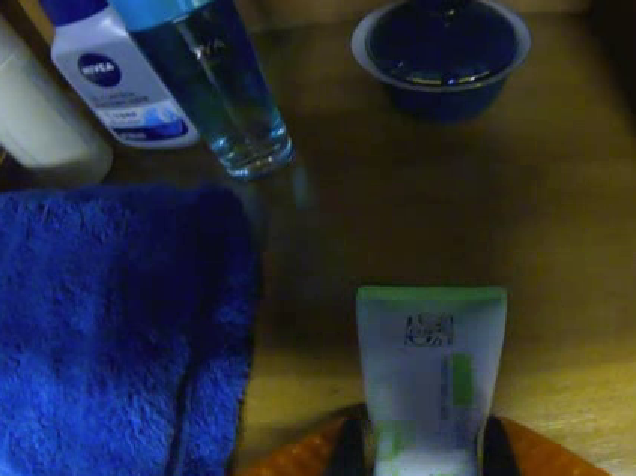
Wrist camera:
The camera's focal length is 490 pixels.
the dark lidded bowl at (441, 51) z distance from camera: 0.17 m
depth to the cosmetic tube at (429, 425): 0.14 m
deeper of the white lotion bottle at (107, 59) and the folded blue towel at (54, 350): The white lotion bottle
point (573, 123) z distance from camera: 0.20 m
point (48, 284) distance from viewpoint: 0.15 m
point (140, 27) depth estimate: 0.14 m
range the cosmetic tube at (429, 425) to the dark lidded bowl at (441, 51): 0.15 m
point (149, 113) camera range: 0.22 m
